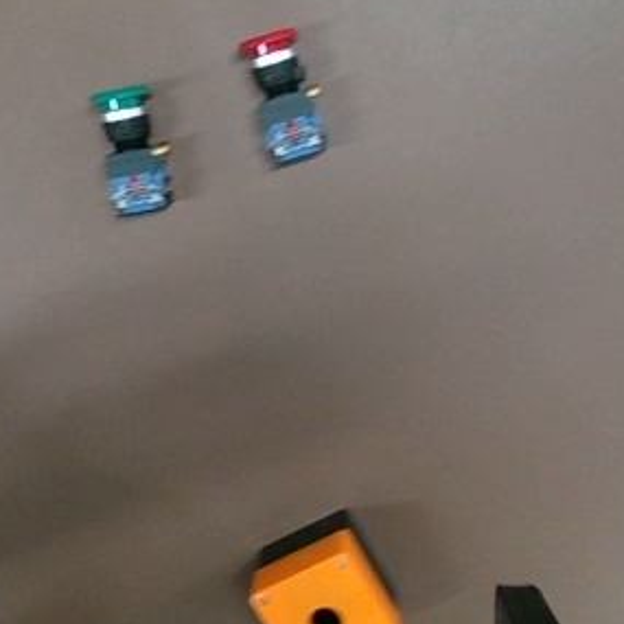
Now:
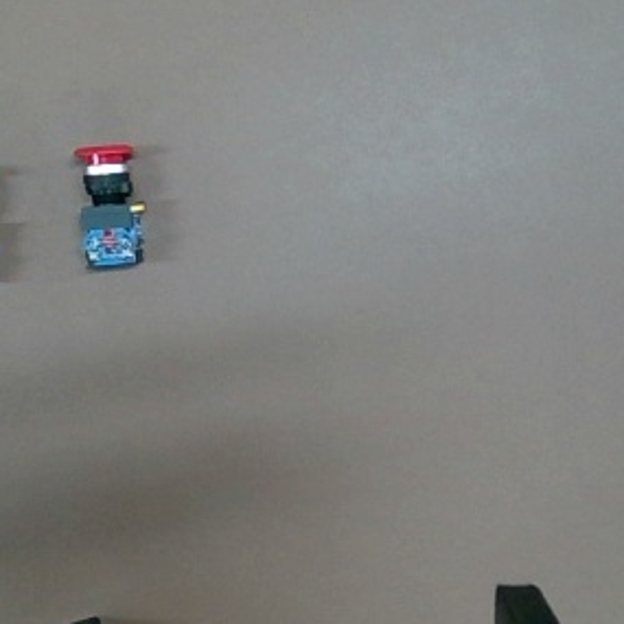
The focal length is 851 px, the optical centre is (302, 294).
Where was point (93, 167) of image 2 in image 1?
[260, 58]
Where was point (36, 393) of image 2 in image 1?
[244, 303]
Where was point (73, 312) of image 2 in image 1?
[265, 214]
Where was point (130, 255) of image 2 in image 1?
[317, 142]
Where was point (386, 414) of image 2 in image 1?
[606, 255]
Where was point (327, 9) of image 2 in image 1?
out of view
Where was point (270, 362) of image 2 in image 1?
[476, 225]
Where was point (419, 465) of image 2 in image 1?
out of view
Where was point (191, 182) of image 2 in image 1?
[361, 54]
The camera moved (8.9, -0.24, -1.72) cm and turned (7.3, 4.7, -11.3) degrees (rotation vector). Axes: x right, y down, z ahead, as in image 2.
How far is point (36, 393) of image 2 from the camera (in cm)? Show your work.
In image 1: (244, 303)
Lens distortion: small
Without the rotation = (244, 303) rotated by (-7.3, -4.7, 11.3) degrees = (161, 393)
Shift in x = 161 - 36 = 125 px
Pixels from centre = 161 - 302 = -141 px
Depth = (focal length * move right - pixels from centre * move ahead) / shift = (851 * 8.9 - (-141) * (-1.72)) / 125 = (7573.9 - 242.52) / 125 = 7331.38 / 125 = 58.7 cm
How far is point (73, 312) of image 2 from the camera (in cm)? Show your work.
In image 1: (265, 214)
Lens distortion: small
Without the rotation = (265, 214) rotated by (-7.3, -4.7, 11.3) degrees = (201, 309)
Shift in x = 201 - 73 = 128 px
Pixels from centre = 201 - 302 = -101 px
Depth = (focal length * move right - pixels from centre * move ahead) / shift = (851 * 8.9 - (-101) * (-1.72)) / 128 = (7573.9 - 173.72) / 128 = 7400.18 / 128 = 57.8 cm
